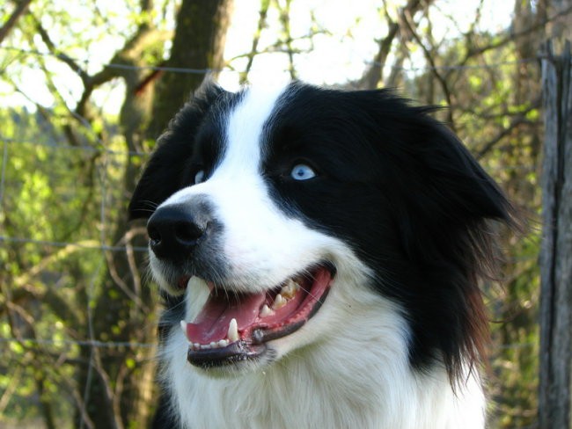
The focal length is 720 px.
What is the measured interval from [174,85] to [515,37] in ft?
8.66

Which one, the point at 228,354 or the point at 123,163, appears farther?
the point at 123,163

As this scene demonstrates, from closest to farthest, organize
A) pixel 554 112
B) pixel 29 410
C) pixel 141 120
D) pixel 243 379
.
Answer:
1. pixel 243 379
2. pixel 554 112
3. pixel 141 120
4. pixel 29 410

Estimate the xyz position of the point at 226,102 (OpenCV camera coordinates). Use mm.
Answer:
(-241, -454, 2898)

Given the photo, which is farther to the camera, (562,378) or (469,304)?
(562,378)

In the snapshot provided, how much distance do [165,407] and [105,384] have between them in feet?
6.83

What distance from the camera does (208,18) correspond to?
4691 mm

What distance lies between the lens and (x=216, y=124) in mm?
2758

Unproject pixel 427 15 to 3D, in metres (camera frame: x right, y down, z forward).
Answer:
(1.09, -1.53, 5.50)

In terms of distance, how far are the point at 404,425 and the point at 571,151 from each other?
6.40 feet

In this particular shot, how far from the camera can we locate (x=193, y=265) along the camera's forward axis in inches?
90.0

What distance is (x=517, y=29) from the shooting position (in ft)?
19.2

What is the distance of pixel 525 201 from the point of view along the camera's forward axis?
6.04 meters

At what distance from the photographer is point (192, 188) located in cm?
232

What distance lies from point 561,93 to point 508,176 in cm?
242

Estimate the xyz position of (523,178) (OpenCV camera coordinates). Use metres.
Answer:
(2.01, -0.30, 6.06)

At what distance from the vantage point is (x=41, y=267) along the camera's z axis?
19.8 feet

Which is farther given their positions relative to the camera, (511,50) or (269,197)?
(511,50)

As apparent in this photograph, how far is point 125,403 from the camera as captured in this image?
5262 mm

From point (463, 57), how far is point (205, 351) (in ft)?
14.3

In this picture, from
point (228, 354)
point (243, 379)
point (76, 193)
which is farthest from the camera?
point (76, 193)

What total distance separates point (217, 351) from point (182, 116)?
1.37 meters

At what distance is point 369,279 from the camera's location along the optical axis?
2.56 meters
